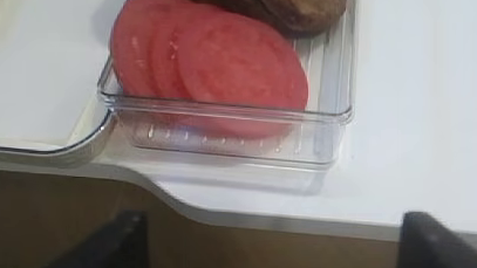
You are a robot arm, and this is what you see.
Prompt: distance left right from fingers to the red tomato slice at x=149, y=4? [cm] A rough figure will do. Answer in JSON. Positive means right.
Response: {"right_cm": -7}

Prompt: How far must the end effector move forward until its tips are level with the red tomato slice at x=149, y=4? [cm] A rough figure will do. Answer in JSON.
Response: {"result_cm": 22}

